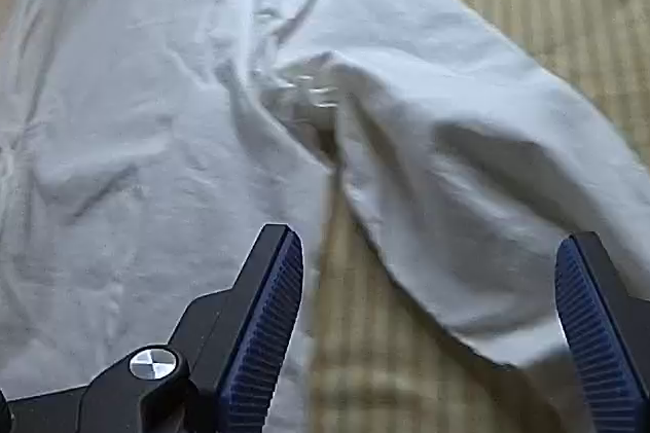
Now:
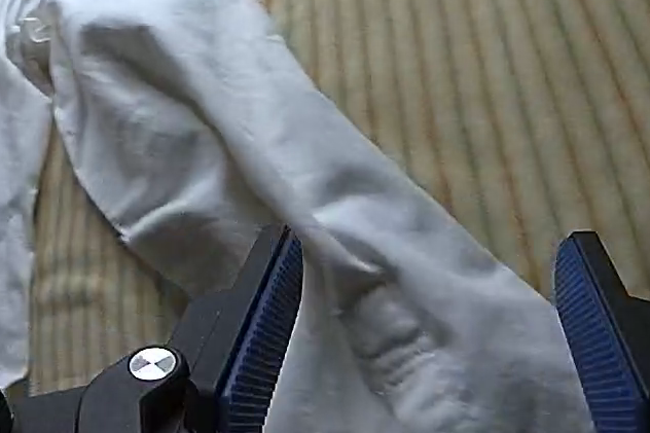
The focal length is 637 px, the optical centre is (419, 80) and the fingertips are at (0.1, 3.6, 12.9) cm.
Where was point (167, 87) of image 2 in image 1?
[547, 209]
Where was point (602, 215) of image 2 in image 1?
out of view
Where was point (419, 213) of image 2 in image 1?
out of view
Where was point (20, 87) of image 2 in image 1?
[287, 150]
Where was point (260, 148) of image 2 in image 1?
out of view
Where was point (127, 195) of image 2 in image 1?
[475, 307]
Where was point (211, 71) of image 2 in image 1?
[593, 198]
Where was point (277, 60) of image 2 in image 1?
out of view
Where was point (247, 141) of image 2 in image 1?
[646, 277]
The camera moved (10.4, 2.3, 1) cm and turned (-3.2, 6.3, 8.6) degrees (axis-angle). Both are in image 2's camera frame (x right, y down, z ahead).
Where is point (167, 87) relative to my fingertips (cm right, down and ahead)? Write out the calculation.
Same point in image 1: (547, 209)
Lens distortion: large, but it has little effect on this depth
With the camera's turn undone = (547, 209) rotated by (3.2, -6.3, -8.6) degrees = (490, 156)
Shift in x = 490 - 167 = 323 px
Pixels from centre = 490 - 419 = 71 px
Depth = (focal length · move right - pixels from centre · move ahead) / shift = (637 · 10.4 - 71 · 1) / 323 = (6624.8 - 71) / 323 = 6553.8 / 323 = 20.3 cm
Right of the camera ≈ -8.5 cm
Down from the camera ≈ 0.3 cm
From the fingertips = (right, down, depth) - fingertips = (-8.5, 0.3, 20.3) - (0.1, 3.6, 12.9) = (-8.6, -3.3, 7.4) cm
Would closing now pinch that exact spot? no
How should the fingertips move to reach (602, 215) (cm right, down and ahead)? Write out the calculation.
Same point in image 1: out of view, so can't triangulate
Estimated depth ≈ 15.3 cm
Right of the camera ≈ 4.6 cm
Down from the camera ≈ 3.4 cm
From the fingertips = (right, down, depth) - fingertips = (4.6, 3.4, 15.3) - (0.1, 3.6, 12.9) = (4.5, -0.2, 2.4) cm
Would closing now pinch that exact spot? no
